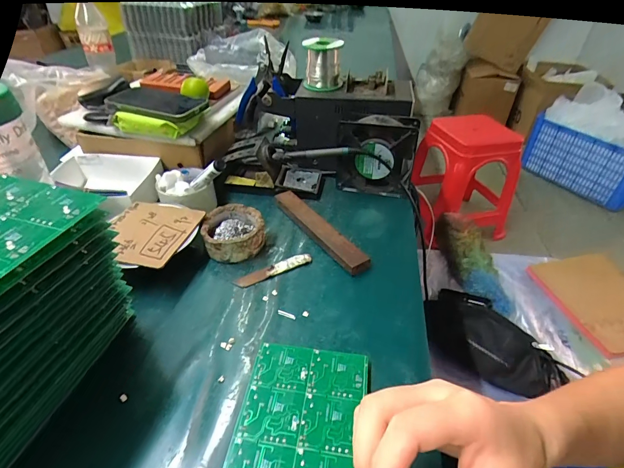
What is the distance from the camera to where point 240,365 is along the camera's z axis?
35.2 centimetres

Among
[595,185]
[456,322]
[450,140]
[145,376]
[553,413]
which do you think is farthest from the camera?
[595,185]

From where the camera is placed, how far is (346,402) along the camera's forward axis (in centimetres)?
31.2

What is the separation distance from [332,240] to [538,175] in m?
2.40

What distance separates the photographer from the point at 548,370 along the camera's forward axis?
0.64 metres

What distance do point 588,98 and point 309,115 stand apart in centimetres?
236.4

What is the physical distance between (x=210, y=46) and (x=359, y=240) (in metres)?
0.57

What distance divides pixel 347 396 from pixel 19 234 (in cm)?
28.4

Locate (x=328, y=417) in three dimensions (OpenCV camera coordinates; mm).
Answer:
(14, 156, 303)

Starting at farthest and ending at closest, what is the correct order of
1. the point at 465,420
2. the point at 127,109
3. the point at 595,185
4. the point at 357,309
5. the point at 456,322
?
1. the point at 595,185
2. the point at 456,322
3. the point at 127,109
4. the point at 357,309
5. the point at 465,420

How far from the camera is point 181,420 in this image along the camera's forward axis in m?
0.31

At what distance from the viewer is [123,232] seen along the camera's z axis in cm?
45.2

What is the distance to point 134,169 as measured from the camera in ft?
2.02

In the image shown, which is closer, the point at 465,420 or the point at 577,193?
the point at 465,420

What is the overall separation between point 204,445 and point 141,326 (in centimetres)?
15.8

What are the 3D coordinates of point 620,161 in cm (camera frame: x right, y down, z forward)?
(176.3, -41.6, 203.8)

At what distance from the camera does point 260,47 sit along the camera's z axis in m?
0.74

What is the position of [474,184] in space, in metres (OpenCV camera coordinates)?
(0.879, -0.267, 1.925)

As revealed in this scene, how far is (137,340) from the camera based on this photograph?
37.7 centimetres

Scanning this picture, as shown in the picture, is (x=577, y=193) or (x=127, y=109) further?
(x=577, y=193)

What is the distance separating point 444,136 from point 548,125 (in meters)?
0.95

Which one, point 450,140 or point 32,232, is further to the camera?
point 450,140

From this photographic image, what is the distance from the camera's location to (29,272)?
9.56 inches
